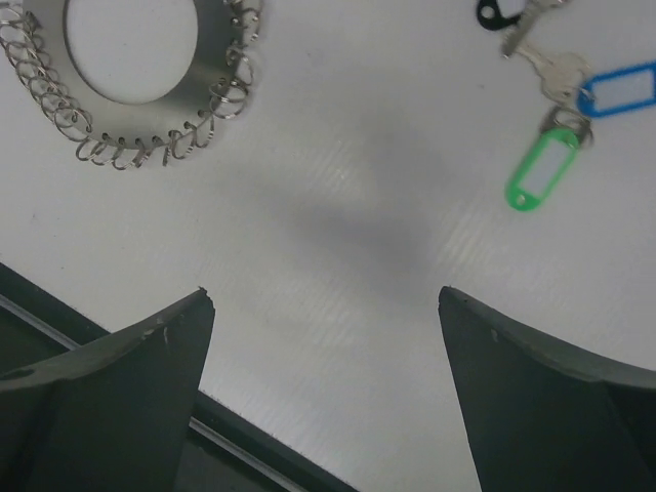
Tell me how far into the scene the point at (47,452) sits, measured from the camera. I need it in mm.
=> 63 millimetres
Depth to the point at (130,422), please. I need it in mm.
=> 87 millimetres
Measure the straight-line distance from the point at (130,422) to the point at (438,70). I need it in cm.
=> 21.9 centimetres
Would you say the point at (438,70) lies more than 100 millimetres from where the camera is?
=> yes
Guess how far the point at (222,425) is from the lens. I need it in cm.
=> 28.5 centimetres
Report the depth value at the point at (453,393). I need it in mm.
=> 254 millimetres
